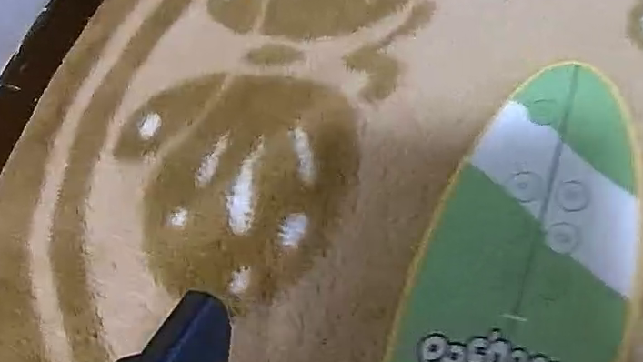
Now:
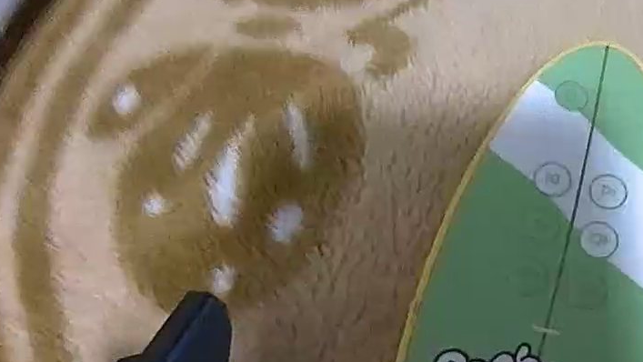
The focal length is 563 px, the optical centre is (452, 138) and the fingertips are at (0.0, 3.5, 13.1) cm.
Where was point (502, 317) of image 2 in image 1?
[477, 306]
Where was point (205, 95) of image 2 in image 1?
[221, 120]
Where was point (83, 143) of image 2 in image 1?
[111, 165]
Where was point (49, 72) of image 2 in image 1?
[76, 100]
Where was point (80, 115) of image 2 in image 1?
[108, 140]
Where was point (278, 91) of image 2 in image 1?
[285, 114]
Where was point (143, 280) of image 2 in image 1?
[170, 283]
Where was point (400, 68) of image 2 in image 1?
[391, 91]
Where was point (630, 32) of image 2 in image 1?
[598, 49]
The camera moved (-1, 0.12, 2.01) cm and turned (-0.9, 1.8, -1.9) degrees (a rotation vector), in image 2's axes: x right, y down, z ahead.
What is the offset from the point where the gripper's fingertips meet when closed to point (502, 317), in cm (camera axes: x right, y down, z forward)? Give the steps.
Match in image 1: (477, 306)
Lens distortion: small
With the camera's turn undone = (477, 306) rotated by (0.9, -1.8, 1.9) degrees = (454, 297)
Disparity in x = 454 - 502 = -48 px
Pixels from centre = 454 - 452 = 2 px
Depth = (focal length × move right - pixels from centre × move ahead) / disparity = (563 × (-1) - 2 × 2.01) / (-48) = (-563 - 4.02) / (-48) = -567.02 / (-48) = 11.8 cm
Right of the camera ≈ 1.1 cm
Down from the camera ≈ 3.9 cm
Offset = (right, down, depth) - fingertips = (1.1, 3.9, 11.8) - (0.0, 3.5, 13.1) = (1.1, 0.4, -1.3) cm
Between the fingers? yes
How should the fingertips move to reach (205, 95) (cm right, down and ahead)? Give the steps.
Match in image 1: (221, 120)
Lens distortion: too large to triangulate
Depth by eye ≈ 17.1 cm
Right of the camera ≈ -8.1 cm
Down from the camera ≈ -1.4 cm
Offset = (right, down, depth) - fingertips = (-8.1, -1.4, 17.1) - (0.0, 3.5, 13.1) = (-8.1, -4.9, 4.0) cm
Between the fingers? no
